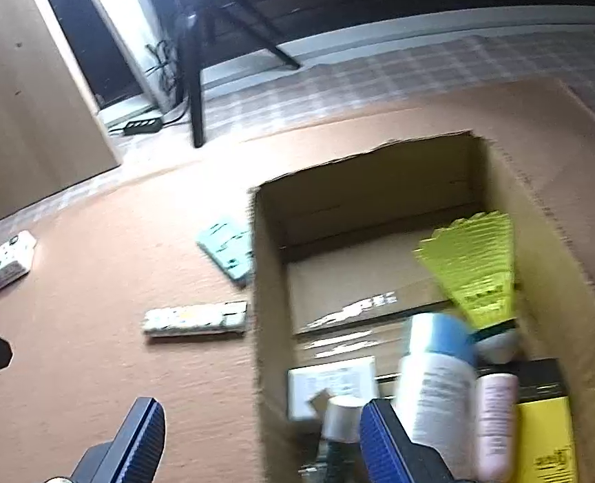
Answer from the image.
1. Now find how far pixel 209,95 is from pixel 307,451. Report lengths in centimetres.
The straight-line distance between pixel 307,451 and pixel 209,95 is 49.1 centimetres.
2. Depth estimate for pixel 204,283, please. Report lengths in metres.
Pixel 204,283 has a depth from the camera of 0.324 metres.
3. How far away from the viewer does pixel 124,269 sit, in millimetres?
In camera coordinates, pixel 124,269 has a depth of 361 millimetres.
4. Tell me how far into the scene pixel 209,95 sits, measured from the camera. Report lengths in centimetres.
The depth of pixel 209,95 is 56.1 centimetres.
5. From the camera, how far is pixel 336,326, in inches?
Looking through the camera, pixel 336,326 is about 10.4 inches away.
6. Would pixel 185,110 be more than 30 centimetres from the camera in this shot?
Yes.
